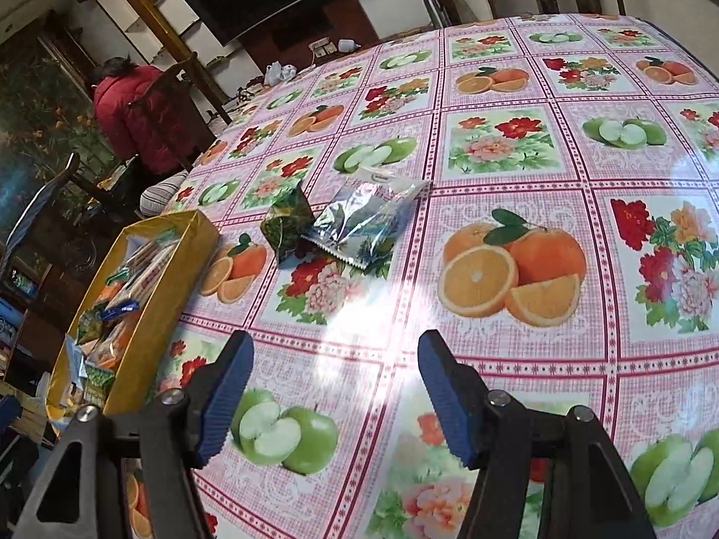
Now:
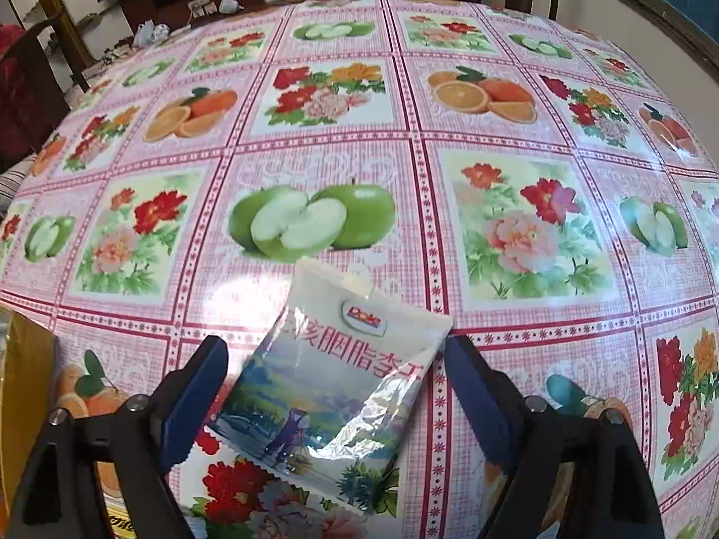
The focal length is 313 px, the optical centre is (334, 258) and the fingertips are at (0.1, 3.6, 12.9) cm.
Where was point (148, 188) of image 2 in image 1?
[290, 157]
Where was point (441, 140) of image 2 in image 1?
[451, 111]
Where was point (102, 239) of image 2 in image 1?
[261, 184]
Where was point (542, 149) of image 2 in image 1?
[522, 103]
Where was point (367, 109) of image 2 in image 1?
[413, 104]
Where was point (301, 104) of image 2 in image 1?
[379, 106]
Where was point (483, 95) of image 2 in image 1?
[489, 82]
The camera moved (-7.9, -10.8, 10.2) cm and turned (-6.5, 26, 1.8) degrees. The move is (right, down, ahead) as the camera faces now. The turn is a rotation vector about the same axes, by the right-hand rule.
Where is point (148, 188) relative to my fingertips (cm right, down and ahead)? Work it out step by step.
In image 1: (290, 157)
Lens distortion: noticeable, but triangulation still works here
With the camera's turn undone = (290, 157) rotated by (6.5, -26, -1.8) degrees = (110, 94)
Disparity in y = 94 - 188 = -94 px
Pixels from centre = 94 - 258 = -164 px
Depth = (focal length * move down - pixels from centre * move ahead) / disparity = (313 * (-10.8) - (-164) * 10.2) / (-94) = (-3380.4 - (-1672.8)) / (-94) = -1707.6 / (-94) = 18.2 cm
Right of the camera ~ -12.6 cm
Down from the camera ~ -4.8 cm
Offset = (right, down, depth) - fingertips = (-12.6, -4.8, 18.2) - (0.1, 3.6, 12.9) = (-12.7, -8.4, 5.3) cm
Between the fingers? no
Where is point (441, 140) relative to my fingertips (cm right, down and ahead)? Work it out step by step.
In image 1: (451, 111)
Lens distortion: too large to triangulate
Depth ~ 17.2 cm
Right of the camera ~ 6.5 cm
Down from the camera ~ -7.1 cm
Offset = (right, down, depth) - fingertips = (6.5, -7.1, 17.2) - (0.1, 3.6, 12.9) = (6.4, -10.7, 4.3) cm
Between the fingers? no
